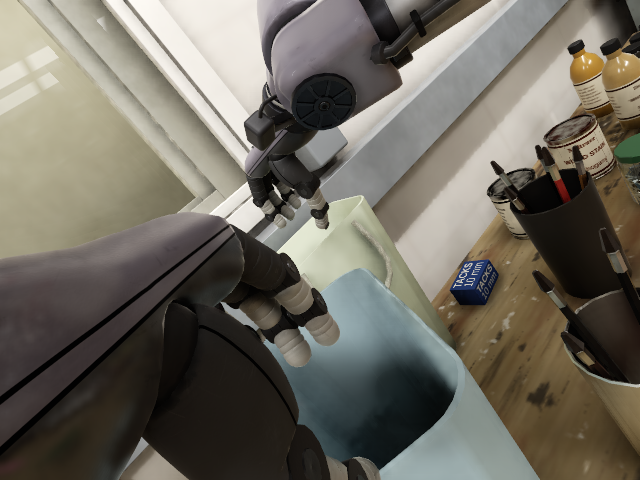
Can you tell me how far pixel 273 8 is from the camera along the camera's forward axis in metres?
0.255

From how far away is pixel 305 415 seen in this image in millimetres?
322

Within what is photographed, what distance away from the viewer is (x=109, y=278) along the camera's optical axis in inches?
2.49

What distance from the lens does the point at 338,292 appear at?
1.153ft

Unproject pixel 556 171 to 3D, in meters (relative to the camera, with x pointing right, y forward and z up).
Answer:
(0.276, 0.429, 0.080)

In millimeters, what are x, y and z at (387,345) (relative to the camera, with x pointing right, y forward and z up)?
(68, 369, -106)

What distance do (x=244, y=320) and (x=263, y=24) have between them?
1.425ft

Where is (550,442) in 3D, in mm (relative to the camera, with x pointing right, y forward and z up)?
(255, 407, -224)

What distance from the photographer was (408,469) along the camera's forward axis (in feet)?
0.533

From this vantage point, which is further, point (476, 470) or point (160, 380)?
point (476, 470)

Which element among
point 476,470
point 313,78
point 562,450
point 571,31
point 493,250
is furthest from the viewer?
point 571,31

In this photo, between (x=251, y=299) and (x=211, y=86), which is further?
(x=211, y=86)

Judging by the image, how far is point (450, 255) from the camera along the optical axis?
2.909 ft

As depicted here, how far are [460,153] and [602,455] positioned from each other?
0.695m

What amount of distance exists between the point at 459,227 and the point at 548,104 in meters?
0.525

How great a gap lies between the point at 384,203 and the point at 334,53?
1.962 feet

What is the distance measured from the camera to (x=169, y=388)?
0.228ft

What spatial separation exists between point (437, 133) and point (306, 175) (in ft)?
1.634

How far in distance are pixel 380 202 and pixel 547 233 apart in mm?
366

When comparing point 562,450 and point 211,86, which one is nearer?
point 562,450

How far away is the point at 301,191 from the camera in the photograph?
400mm

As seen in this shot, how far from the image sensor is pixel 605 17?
1238 millimetres

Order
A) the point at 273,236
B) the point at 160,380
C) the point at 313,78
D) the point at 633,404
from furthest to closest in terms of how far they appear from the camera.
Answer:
the point at 273,236
the point at 633,404
the point at 313,78
the point at 160,380
